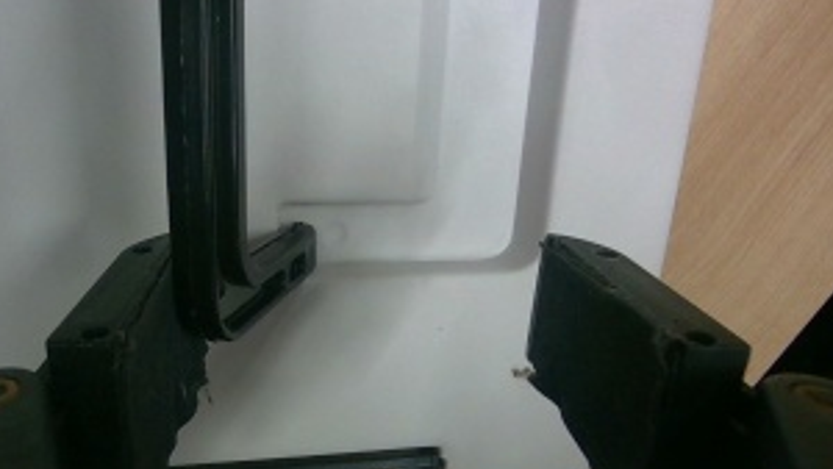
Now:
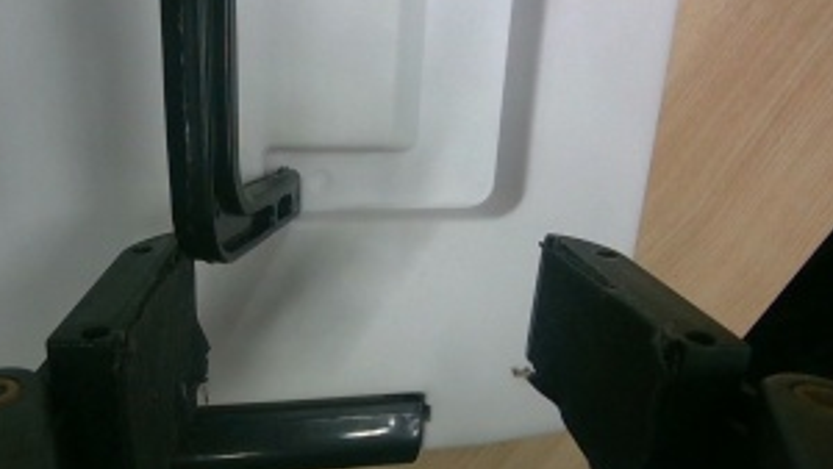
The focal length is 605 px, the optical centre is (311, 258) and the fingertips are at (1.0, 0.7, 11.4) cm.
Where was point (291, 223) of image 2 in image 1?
[304, 281]
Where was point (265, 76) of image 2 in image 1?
[276, 127]
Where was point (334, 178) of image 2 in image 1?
[350, 232]
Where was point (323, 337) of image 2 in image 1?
[334, 392]
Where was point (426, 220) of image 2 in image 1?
[445, 273]
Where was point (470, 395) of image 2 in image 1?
[486, 448]
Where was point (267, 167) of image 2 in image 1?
[280, 224]
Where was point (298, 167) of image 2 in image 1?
[313, 222]
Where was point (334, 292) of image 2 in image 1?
[348, 347]
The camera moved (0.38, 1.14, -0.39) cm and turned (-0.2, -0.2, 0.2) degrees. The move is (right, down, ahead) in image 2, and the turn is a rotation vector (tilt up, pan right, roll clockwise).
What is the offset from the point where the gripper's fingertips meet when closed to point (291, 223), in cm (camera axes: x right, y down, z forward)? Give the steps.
Match in image 1: (304, 281)
Lens distortion: small
With the camera's turn undone = (304, 281) rotated by (0.2, 0.2, -0.2) degrees = (306, 279)
Shift in y = 279 - 223 = 56 px
Pixels from centre = 279 - 258 = 21 px
Depth = (focal length · move down - pixels from centre · move ahead) / shift = (605 · 1.14 - 21 · (-0.39)) / 56 = (689.7 - (-8.19)) / 56 = 697.89 / 56 = 12.5 cm
Right of the camera = (x - centre x) · depth / focal length = (291 - 311) · 12.5 / 605 = -0.4 cm
Down from the camera = (y - centre y) · depth / focal length = (223 - 258) · 12.5 / 605 = -0.7 cm
Offset = (right, down, depth) - fingertips = (-0.4, -0.7, 12.5) - (1.0, 0.7, 11.4) = (-1.4, -1.4, 1.1) cm
If I closed now, would that point be between the fingertips? no
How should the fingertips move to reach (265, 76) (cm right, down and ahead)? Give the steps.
Match in image 1: (276, 127)
Lens distortion: small
With the camera's turn undone = (276, 127) rotated by (0.2, 0.2, -0.2) degrees = (278, 125)
Shift in y = 125 - 76 = 49 px
Pixels from centre = 125 - 258 = -133 px
Depth = (focal length · move down - pixels from centre · move ahead) / shift = (605 · 1.14 - (-133) · (-0.39)) / 49 = (689.7 - 51.87) / 49 = 637.83 / 49 = 13.0 cm
Right of the camera = (x - centre x) · depth / focal length = (265 - 311) · 13.0 / 605 = -1.0 cm
Down from the camera = (y - centre y) · depth / focal length = (76 - 258) · 13.0 / 605 = -3.9 cm
Offset = (right, down, depth) - fingertips = (-1.0, -3.9, 13.0) - (1.0, 0.7, 11.4) = (-2.0, -4.6, 1.6) cm
If I closed now, would that point be between the fingertips? no
